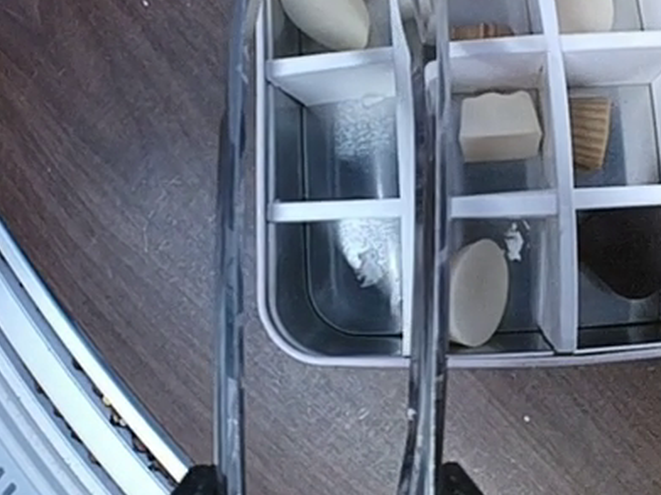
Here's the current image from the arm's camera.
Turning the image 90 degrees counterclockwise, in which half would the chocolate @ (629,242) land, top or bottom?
top

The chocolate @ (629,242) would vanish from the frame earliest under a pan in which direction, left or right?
left

